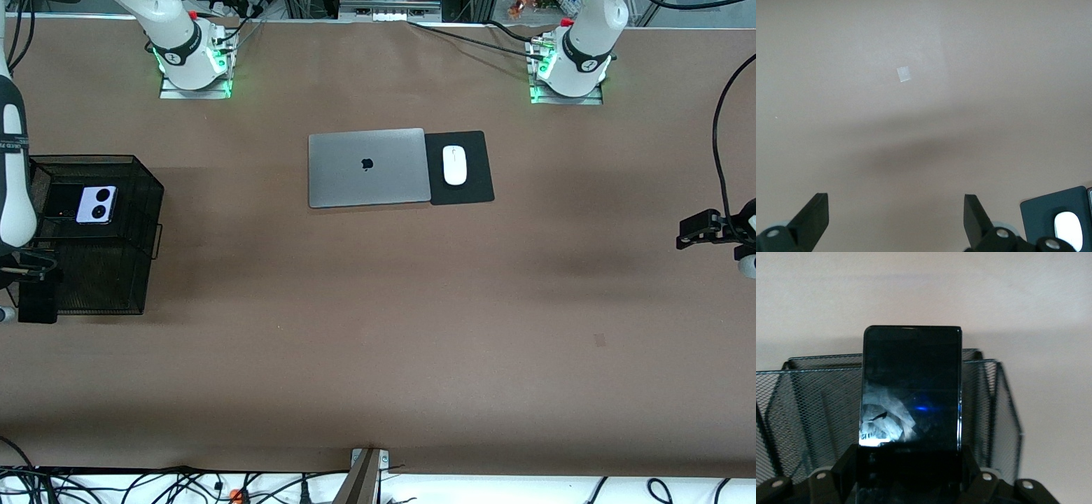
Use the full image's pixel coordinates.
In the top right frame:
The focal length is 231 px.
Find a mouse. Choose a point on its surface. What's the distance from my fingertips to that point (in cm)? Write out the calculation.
Where the fingertips would meet: at (897, 199), depth ~ 16.4 cm
Mouse: at (1066, 227), depth ~ 54.3 cm
Forward = object depth - fingertip depth = 54.3 - 16.4 = 37.9 cm
Right of the fingertips ~ 38.1 cm
Down from the fingertips ~ 21.4 cm
Distance = sqrt(forward**2 + right**2 + down**2) = sqrt(37.9**2 + 38.1**2 + 21.4**2) = 57.8 cm
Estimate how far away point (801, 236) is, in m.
0.115
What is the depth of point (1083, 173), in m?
0.538
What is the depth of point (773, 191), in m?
0.521
